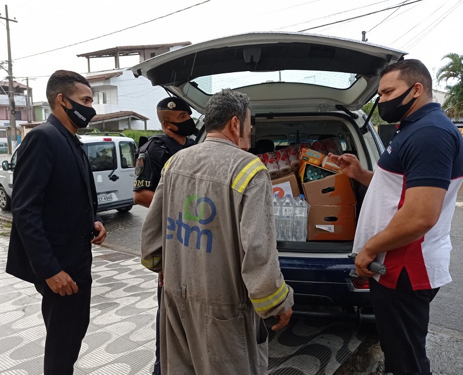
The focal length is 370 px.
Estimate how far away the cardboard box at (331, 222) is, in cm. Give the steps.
Endpoints: (307, 222), (355, 222)
Real size ≈ 38.1 cm
Size in the image = 355 - 307 = 48 px
Depth = focal length * real size / size in the image = 370 * 38.1 / 48 = 293.7 cm
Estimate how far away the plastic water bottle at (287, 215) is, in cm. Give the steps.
Endpoints: (289, 194), (285, 241)
Real size ≈ 37.2 cm
Size in the image = sqrt((289 - 285)^2 + (241 - 194)^2) = 47 px
Depth = focal length * real size / size in the image = 370 * 37.2 / 47 = 292.9 cm
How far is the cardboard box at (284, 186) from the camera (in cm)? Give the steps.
Endpoints: (272, 186), (299, 186)
Real size ≈ 23.3 cm
Size in the image = 299 - 272 = 27 px
Depth = focal length * real size / size in the image = 370 * 23.3 / 27 = 319.3 cm
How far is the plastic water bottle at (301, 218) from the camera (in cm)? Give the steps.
Endpoints: (302, 194), (299, 241)
Real size ≈ 37.3 cm
Size in the image = sqrt((302 - 299)^2 + (241 - 194)^2) = 47 px
Depth = focal length * real size / size in the image = 370 * 37.3 / 47 = 293.6 cm
